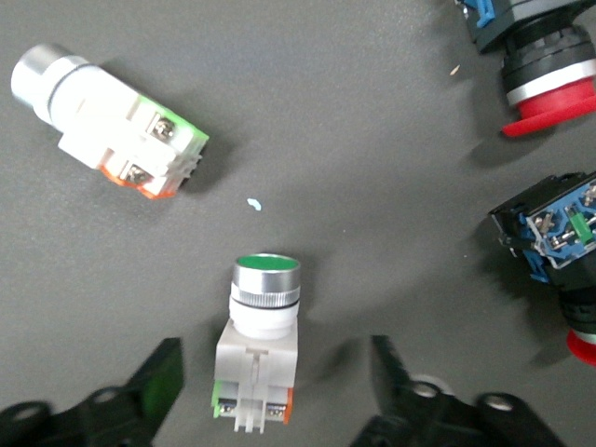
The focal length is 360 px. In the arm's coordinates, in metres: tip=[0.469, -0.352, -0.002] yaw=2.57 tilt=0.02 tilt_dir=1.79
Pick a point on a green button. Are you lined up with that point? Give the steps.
Green button: at (259, 349)
Spot straight below the gripper: (278, 363)
Offset right in the image ≈ -0.005 m
Offset up in the image ≈ 0.019 m
Image right, in the arm's axes = (cos(yaw), sin(yaw)) = (cos(2.57), sin(2.57)) = (-0.841, 0.541)
Image up, in the arm's axes = (-sin(yaw), cos(yaw)) = (-0.541, -0.841)
Move = offset right * image right + offset up * image up = -0.005 * (-0.841, 0.541) + 0.019 * (-0.541, -0.841) = (-0.006, -0.019) m
Target = tip + move = (0.469, -0.352) + (-0.006, -0.019) = (0.463, -0.371) m
Length of the move = sqrt((-0.006)^2 + (-0.019)^2) = 0.01992 m
Lined up (within 0.02 m)? 0.01992 < 0.02, so yes
